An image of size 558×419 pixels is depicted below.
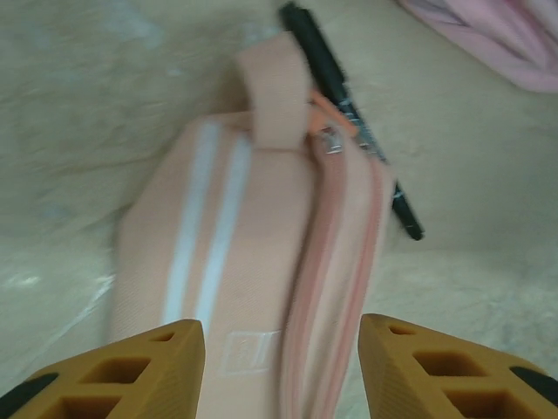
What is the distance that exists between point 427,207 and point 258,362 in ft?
0.431

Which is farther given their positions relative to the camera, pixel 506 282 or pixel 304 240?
pixel 506 282

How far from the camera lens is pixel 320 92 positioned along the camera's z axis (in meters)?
0.158

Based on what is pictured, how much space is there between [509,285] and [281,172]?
20.9 centimetres

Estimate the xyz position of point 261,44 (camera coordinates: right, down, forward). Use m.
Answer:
(-0.006, -0.062, 0.130)

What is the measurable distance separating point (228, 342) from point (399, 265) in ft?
0.357

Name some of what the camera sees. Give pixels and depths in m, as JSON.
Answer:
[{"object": "salmon pencil case", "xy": [253, 262], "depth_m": 0.163}]

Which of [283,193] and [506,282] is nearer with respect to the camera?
[283,193]

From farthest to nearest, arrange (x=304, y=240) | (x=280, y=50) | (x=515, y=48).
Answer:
(x=515, y=48) > (x=304, y=240) > (x=280, y=50)

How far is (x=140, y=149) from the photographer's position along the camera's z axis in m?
0.136

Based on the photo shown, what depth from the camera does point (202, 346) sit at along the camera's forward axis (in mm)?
95

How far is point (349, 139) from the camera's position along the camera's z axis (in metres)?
0.148

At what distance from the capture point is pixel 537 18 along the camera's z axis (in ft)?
0.669

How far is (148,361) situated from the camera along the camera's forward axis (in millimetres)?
70

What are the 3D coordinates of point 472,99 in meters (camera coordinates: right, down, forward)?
(0.116, -0.063, 0.198)

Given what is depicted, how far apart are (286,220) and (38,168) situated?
0.102 metres

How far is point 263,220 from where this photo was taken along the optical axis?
0.160 meters

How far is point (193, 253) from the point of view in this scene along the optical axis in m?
0.153
